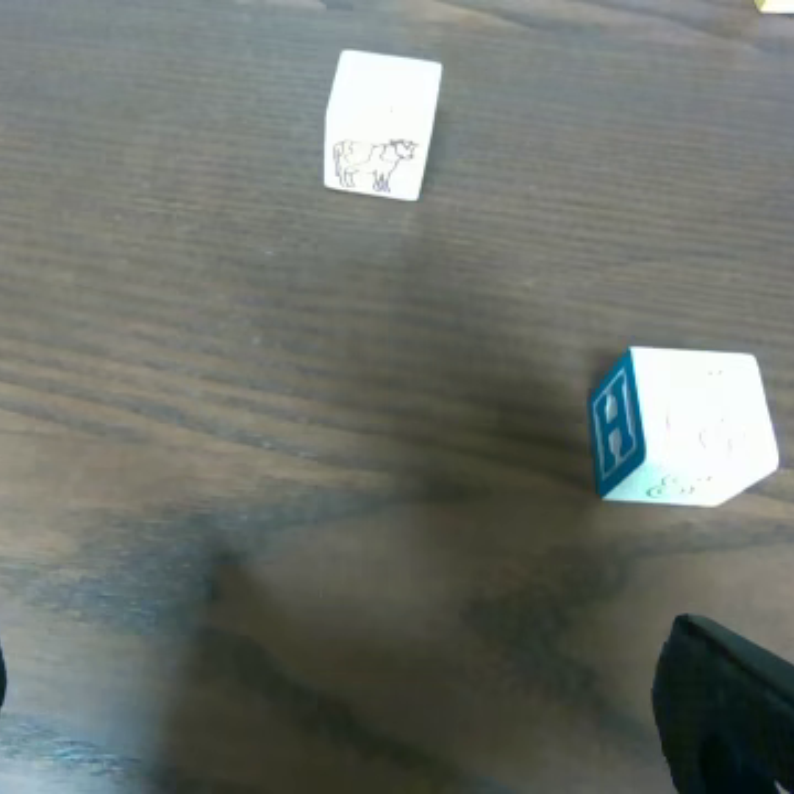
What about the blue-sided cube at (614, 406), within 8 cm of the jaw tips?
no

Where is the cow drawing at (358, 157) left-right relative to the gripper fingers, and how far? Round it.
right 1 cm

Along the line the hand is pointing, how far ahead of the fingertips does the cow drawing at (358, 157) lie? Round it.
roughly 15 cm

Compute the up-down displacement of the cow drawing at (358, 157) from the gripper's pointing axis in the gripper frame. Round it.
up 4 cm

